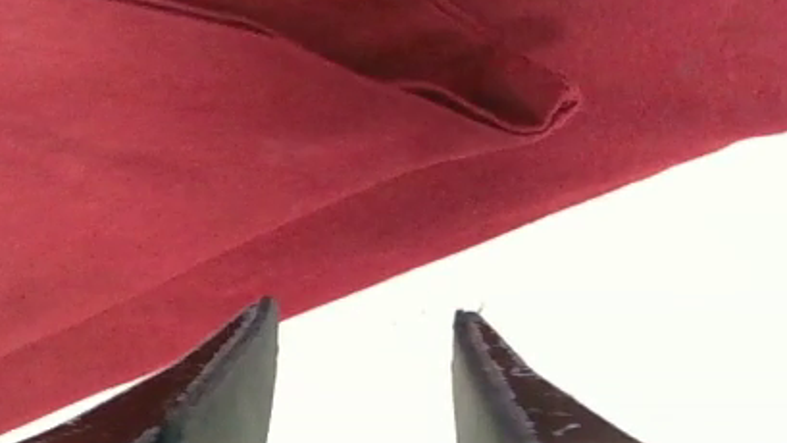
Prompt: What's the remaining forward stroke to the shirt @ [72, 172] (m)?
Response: The shirt @ [72, 172] lies ahead of the gripper tips, along the gripper axis, by 0.047 m.

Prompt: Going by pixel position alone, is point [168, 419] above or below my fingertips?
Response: Point [168, 419] appears below the fingertips in the frame.

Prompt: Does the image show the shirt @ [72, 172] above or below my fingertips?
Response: In the image, the shirt @ [72, 172] is above the fingertips.

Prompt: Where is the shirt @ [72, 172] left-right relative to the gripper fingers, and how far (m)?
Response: I need to move sideways to line up with the shirt @ [72, 172], and the move is 0.074 m left.

